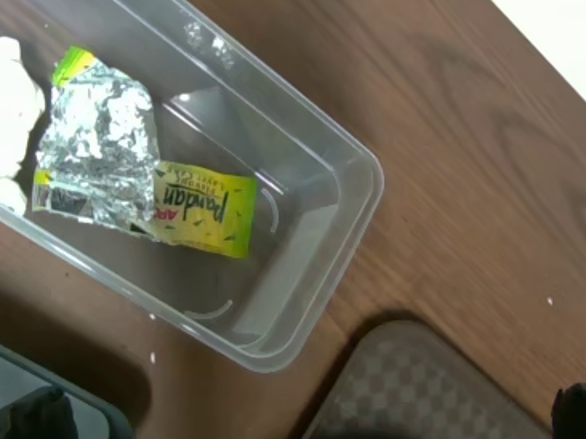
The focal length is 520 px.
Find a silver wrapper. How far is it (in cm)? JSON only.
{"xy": [100, 141], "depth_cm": 29.7}
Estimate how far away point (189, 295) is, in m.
0.33
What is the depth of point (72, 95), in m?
0.29
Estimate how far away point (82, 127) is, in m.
0.29
